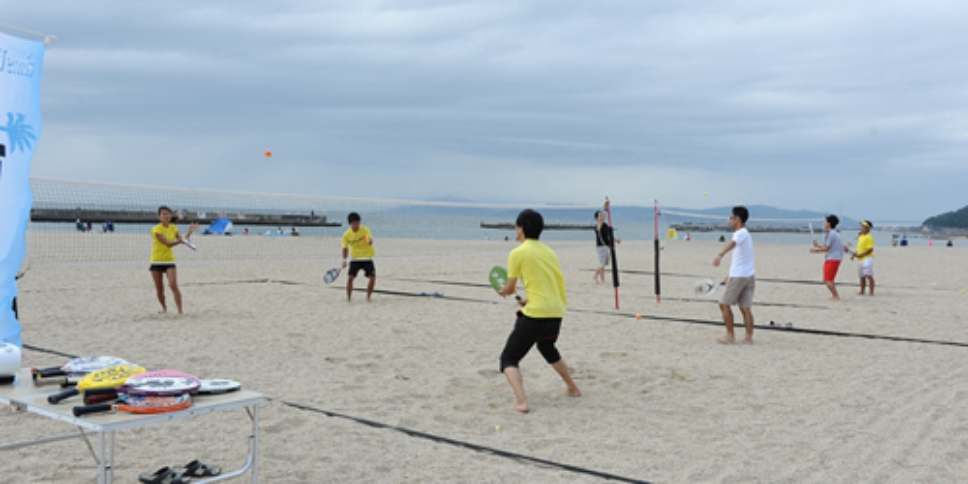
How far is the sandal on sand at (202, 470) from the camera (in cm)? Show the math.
Edges: (183, 467), (222, 471)
True span ≈ 20.8 cm
Span in the image = √((222 − 183)² + (471 − 467)²) = 39 px
Focal length ≈ 730 px
Depth = focal length × true span / span in the image = 730 × 20.8 / 39 = 389.3 cm
